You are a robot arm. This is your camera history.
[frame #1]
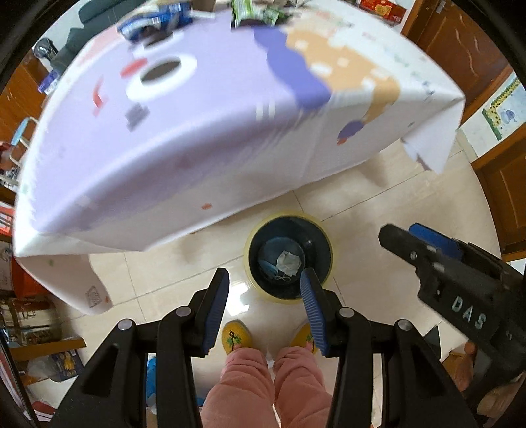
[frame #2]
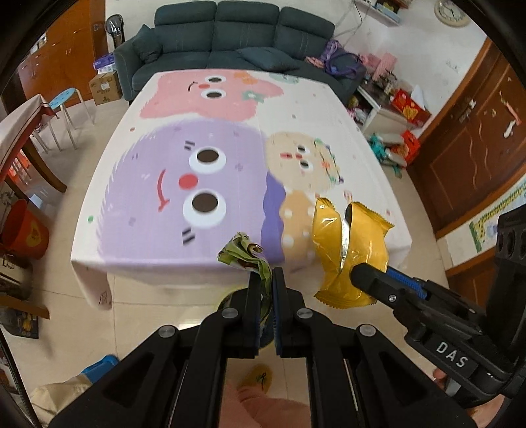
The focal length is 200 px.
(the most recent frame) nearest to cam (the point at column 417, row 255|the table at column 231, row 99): table at column 231, row 99
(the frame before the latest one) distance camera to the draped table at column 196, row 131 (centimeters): 11.1
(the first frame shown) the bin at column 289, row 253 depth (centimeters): 71.3
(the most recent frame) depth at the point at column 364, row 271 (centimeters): 12.7
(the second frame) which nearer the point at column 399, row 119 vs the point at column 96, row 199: point at column 96, row 199
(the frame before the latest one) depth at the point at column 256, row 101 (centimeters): 11.2
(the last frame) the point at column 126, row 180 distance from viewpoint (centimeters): 29.4
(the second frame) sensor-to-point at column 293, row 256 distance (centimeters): 28.9
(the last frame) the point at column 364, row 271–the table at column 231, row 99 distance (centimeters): 50.6
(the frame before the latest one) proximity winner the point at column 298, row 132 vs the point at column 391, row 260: point at column 298, row 132
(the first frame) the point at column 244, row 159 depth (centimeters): 15.8
